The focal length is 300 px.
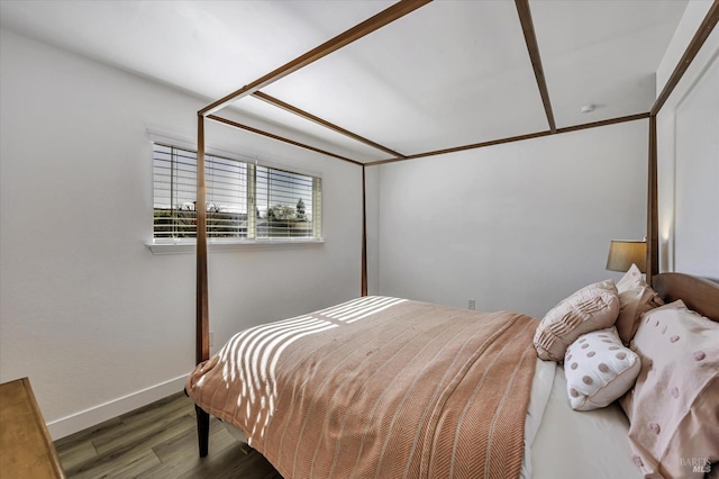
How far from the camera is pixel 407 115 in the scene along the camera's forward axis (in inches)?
110

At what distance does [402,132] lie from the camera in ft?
10.7

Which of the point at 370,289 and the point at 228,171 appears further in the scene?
the point at 370,289

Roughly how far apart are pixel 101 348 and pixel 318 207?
2.34 metres

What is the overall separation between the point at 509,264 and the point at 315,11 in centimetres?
310

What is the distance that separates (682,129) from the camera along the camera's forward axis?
1.57m

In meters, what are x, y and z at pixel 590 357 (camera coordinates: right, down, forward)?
(0.81, 0.41, 1.04)

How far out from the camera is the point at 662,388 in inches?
32.4

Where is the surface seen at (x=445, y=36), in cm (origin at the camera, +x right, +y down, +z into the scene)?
(50, -117, 170)

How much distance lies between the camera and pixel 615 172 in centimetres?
287

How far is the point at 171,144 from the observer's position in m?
2.31

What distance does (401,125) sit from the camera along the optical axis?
3.05 m

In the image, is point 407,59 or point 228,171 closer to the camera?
point 407,59

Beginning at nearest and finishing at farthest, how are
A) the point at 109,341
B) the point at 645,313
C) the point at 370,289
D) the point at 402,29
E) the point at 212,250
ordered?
the point at 645,313
the point at 402,29
the point at 109,341
the point at 212,250
the point at 370,289

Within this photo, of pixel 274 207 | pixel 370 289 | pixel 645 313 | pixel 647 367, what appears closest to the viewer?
pixel 647 367

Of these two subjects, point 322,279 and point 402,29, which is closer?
point 402,29

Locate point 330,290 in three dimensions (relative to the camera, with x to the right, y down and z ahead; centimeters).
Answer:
(-36, 65, 376)

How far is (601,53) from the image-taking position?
186 cm

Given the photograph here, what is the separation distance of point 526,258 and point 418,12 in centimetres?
275

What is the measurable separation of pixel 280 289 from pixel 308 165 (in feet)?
4.74

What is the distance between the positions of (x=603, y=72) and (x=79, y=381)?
4.11 m

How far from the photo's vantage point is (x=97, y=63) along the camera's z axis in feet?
6.47

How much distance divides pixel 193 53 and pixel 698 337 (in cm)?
269
